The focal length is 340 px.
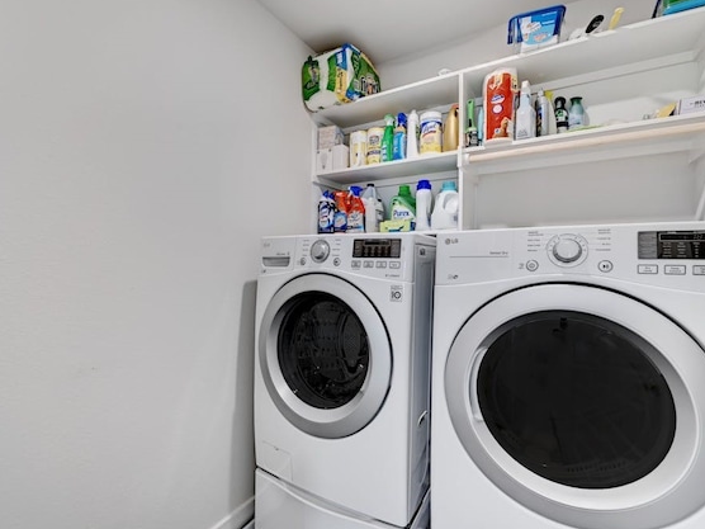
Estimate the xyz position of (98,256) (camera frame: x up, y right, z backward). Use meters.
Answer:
(0.02, -0.72, -0.96)

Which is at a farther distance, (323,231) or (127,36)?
(323,231)

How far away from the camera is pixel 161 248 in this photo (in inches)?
44.2

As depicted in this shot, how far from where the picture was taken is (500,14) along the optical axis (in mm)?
1583

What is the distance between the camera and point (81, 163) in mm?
926

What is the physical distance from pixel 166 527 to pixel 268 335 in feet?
2.25

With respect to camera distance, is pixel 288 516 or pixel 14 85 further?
pixel 288 516

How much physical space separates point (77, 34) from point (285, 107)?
2.85 feet

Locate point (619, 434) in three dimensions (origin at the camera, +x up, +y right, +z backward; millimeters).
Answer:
(-414, 649, -855)

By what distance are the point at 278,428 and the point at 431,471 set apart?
537mm

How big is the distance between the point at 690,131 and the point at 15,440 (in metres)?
2.13

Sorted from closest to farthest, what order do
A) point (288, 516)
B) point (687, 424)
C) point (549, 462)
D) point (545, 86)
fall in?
point (687, 424) < point (549, 462) < point (288, 516) < point (545, 86)

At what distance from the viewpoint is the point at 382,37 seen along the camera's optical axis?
1.73 m

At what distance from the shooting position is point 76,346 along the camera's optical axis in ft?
3.00

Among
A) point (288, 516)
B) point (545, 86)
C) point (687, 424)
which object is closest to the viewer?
point (687, 424)

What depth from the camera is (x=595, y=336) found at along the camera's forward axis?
0.87 metres

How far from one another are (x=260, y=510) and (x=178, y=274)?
35.9 inches

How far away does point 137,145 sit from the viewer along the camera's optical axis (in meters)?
1.05

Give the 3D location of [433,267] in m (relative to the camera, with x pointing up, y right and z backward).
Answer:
(-0.01, 0.28, -1.22)

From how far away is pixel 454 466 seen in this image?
949 mm

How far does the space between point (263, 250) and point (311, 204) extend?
0.61 meters

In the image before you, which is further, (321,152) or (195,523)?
(321,152)

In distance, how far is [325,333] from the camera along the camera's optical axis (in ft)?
4.16
